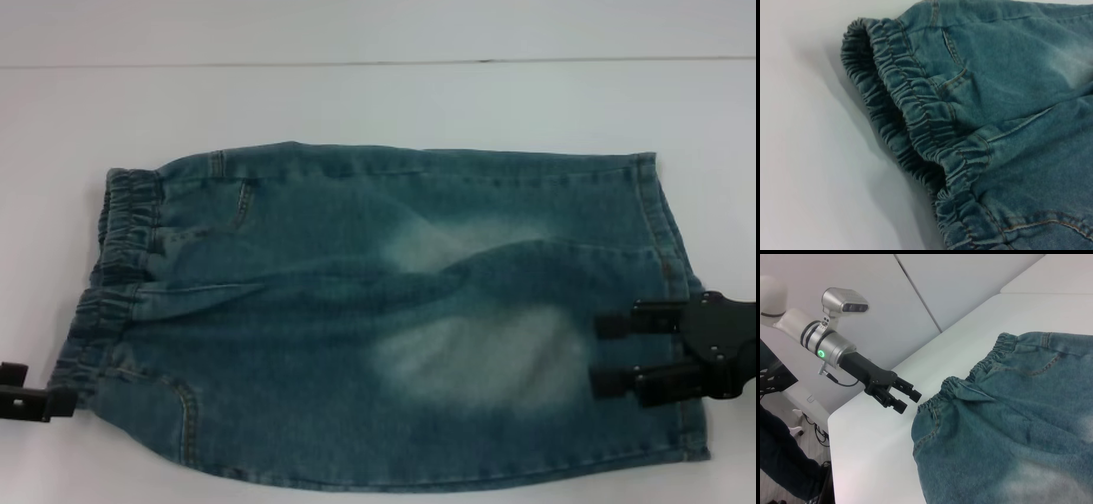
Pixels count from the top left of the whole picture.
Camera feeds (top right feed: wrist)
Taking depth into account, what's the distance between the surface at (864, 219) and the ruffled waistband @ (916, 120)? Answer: The segment joining the surface at (864, 219) and the ruffled waistband @ (916, 120) has a length of 0.083 m.
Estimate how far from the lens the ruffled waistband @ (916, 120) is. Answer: The z-distance from the camera to the ruffled waistband @ (916, 120) is 0.249 m.
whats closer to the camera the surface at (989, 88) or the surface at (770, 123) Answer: Between the surface at (989, 88) and the surface at (770, 123), the one more in the foreground is the surface at (770, 123).
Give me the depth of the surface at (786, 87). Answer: From the look of it, the surface at (786, 87) is 0.250 m from the camera.
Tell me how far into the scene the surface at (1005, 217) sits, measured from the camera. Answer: The image puts the surface at (1005, 217) at a depth of 0.244 m.
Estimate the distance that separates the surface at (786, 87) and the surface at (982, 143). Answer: Straight-line distance, the surface at (786, 87) to the surface at (982, 143): 0.161 m.
